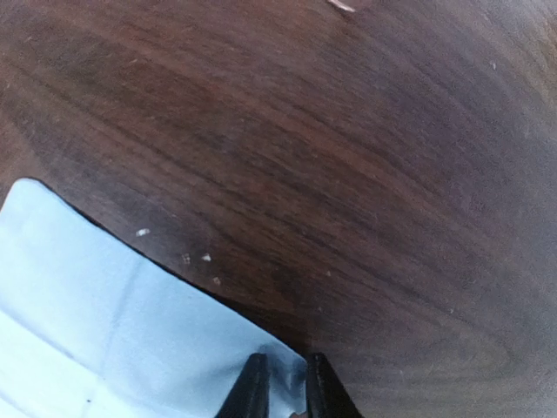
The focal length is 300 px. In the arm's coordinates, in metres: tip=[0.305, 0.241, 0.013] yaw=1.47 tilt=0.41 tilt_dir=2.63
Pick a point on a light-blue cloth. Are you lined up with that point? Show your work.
Light-blue cloth: at (107, 337)
Going straight down, the gripper lands at: (286, 362)
Error right in the picture ≈ -0.062 m
Error up in the picture ≈ 0.011 m
Picture right, in the arm's axes = (cos(yaw), sin(yaw)) = (cos(1.47), sin(1.47)) = (0.101, 0.995)
Picture up, in the arm's axes = (-sin(yaw), cos(yaw)) = (-0.995, 0.101)
Move = error right × picture right + error up × picture up = -0.062 × (0.101, 0.995) + 0.011 × (-0.995, 0.101) = (-0.017, -0.061) m
New position = tip + move = (0.305, 0.241) + (-0.017, -0.061) = (0.288, 0.180) m
Length of the move = √((-0.017)² + (-0.061)²) = 0.063 m
Lined up (within 0.02 m)? 0.063 ≥ 0.02, so no
